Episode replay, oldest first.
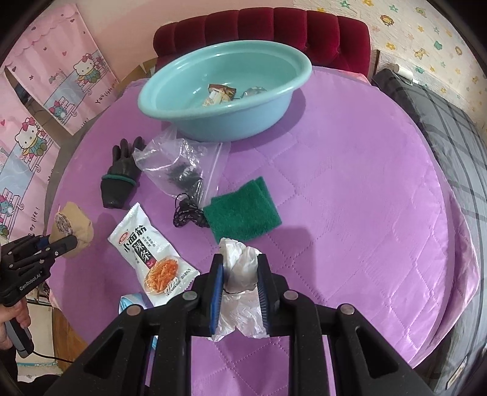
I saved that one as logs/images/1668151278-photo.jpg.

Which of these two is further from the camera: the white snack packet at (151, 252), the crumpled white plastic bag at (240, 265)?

The white snack packet is the farther one.

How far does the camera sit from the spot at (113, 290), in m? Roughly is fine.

0.21m or so.

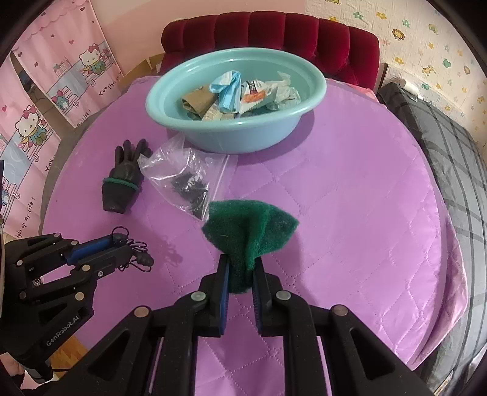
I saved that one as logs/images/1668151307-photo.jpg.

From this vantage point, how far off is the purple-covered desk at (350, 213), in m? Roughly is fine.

That's 0.21m.

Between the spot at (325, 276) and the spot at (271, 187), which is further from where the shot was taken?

The spot at (271, 187).

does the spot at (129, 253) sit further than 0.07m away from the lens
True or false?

true

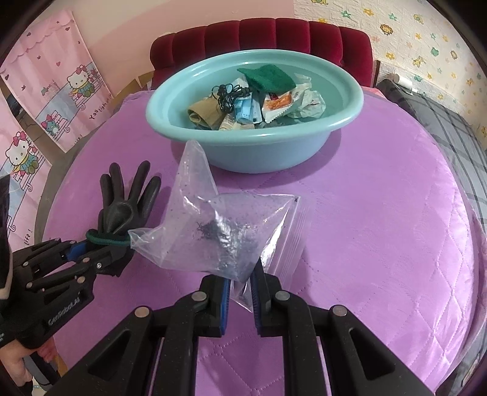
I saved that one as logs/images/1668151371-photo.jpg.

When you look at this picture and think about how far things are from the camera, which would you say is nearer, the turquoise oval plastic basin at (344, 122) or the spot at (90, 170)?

The closer one is the turquoise oval plastic basin at (344, 122).

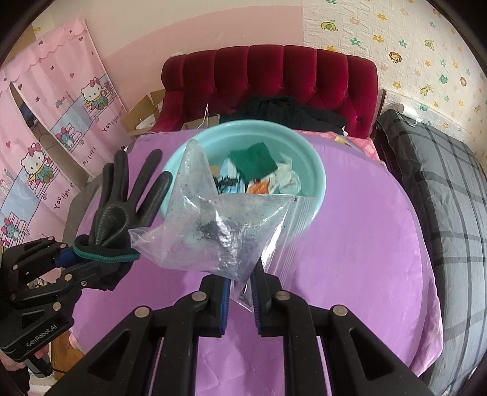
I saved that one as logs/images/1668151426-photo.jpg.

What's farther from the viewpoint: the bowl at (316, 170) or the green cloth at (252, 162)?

It's the green cloth.

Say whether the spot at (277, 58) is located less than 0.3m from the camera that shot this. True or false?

false

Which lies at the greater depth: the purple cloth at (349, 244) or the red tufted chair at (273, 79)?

The red tufted chair lies farther out.

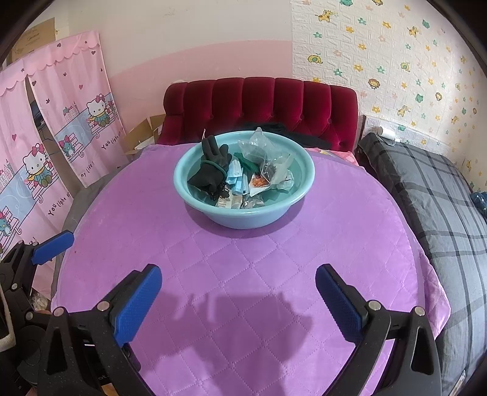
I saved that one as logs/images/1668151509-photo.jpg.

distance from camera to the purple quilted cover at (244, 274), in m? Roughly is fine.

The purple quilted cover at (244, 274) sits about 0.30m away.

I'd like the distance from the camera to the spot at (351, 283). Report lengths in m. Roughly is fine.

About 0.26m from the camera.

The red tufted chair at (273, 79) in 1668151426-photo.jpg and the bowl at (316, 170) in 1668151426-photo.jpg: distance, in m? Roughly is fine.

Somewhere around 0.81m.

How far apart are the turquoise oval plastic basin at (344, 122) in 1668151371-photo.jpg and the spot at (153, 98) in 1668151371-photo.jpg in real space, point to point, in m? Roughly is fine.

Straight line: 0.22m.

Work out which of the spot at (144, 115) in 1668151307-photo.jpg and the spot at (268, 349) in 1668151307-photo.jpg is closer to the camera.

The spot at (268, 349) in 1668151307-photo.jpg is in front.

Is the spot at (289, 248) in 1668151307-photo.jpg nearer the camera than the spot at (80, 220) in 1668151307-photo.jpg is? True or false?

true

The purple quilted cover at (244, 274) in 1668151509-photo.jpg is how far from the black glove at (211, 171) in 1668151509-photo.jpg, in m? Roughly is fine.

Roughly 0.19m.

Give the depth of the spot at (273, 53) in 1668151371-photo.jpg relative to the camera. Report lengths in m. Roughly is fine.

0.24m from the camera.

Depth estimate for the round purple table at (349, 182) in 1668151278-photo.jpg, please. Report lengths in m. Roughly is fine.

It's 0.21m away.

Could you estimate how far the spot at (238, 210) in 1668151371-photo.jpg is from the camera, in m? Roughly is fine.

I'd estimate 0.12m.

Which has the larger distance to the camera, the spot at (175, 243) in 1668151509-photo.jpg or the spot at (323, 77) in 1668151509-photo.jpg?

Looks like the spot at (323, 77) in 1668151509-photo.jpg.

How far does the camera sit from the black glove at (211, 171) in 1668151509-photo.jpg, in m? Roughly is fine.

The depth is 0.34m.

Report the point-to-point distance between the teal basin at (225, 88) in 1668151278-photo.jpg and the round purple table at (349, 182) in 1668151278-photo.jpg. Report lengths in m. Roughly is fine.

The distance is about 0.27m.

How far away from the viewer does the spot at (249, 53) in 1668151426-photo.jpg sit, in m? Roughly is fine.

Roughly 0.72m.

